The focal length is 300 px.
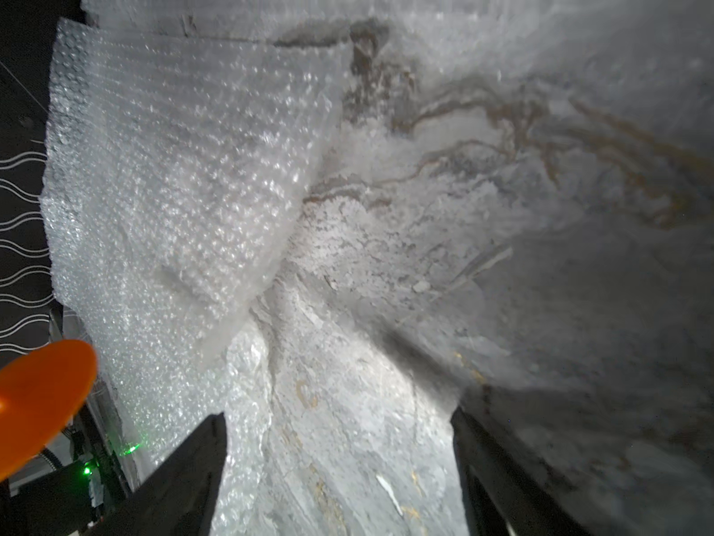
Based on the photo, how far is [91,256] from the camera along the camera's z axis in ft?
1.003

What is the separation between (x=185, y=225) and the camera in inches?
7.43

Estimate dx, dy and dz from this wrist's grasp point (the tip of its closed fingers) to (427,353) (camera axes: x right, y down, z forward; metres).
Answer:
(0.029, -0.021, 0.013)

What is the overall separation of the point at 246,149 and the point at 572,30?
133mm

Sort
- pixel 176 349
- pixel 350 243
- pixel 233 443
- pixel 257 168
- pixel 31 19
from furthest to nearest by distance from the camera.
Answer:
pixel 31 19 → pixel 176 349 → pixel 233 443 → pixel 257 168 → pixel 350 243

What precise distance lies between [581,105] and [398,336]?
0.085 metres

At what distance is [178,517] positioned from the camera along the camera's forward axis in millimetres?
69

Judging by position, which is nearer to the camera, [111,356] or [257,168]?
[257,168]

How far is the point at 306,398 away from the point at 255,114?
0.131 meters

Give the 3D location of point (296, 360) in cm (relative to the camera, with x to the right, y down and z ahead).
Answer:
(-3.0, 4.2, 14.6)

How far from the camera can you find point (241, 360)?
0.168 m

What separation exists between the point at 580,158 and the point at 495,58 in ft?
0.123

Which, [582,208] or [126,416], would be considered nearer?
[582,208]

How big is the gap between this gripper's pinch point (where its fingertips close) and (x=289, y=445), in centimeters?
7.3

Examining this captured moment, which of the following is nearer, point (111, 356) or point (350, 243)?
point (350, 243)

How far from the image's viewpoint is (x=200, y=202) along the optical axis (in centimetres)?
17.7

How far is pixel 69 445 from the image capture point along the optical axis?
35.6 centimetres

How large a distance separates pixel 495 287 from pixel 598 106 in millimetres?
51

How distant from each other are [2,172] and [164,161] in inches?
15.33

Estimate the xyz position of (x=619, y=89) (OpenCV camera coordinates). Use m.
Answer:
(0.065, -0.042, 0.078)

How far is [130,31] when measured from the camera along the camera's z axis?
8.90 inches

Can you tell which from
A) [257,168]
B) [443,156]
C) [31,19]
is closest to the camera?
[443,156]

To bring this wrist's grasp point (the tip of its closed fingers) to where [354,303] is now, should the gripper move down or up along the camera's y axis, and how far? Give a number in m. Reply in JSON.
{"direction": "up", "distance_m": 0.036}

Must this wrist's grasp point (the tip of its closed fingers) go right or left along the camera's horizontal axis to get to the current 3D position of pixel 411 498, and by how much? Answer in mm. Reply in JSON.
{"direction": "right", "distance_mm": 24}

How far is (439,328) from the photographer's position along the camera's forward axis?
0.106 meters

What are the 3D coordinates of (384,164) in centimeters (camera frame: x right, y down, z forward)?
(1.0, -3.6, 11.3)

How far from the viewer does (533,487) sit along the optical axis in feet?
0.220
